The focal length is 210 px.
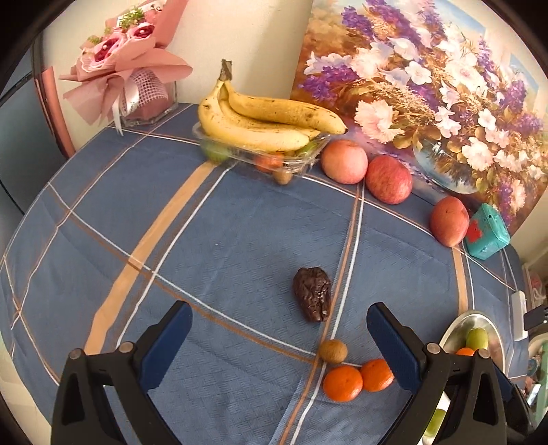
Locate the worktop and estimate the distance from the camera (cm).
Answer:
(239, 233), 23.9 cm

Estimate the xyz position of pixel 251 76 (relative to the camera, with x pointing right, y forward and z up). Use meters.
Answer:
(-0.054, 0.334, 0.336)

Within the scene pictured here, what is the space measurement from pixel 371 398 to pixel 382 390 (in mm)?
16

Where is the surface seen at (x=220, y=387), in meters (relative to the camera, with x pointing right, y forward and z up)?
(-0.052, 0.153, -0.135)

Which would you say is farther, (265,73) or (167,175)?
(265,73)

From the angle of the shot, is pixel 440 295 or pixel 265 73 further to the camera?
pixel 265 73

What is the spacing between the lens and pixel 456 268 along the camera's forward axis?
24.6 centimetres

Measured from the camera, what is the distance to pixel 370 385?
146mm

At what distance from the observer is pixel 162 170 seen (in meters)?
0.283

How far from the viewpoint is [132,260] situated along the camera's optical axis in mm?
203

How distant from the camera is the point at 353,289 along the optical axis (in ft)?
0.718

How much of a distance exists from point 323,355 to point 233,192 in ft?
0.723

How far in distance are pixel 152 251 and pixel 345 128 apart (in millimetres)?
289

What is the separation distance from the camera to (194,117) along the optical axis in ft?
1.245

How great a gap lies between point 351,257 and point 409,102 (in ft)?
0.864

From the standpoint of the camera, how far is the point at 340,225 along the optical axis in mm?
261

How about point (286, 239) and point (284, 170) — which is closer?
point (286, 239)

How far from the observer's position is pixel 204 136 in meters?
0.255
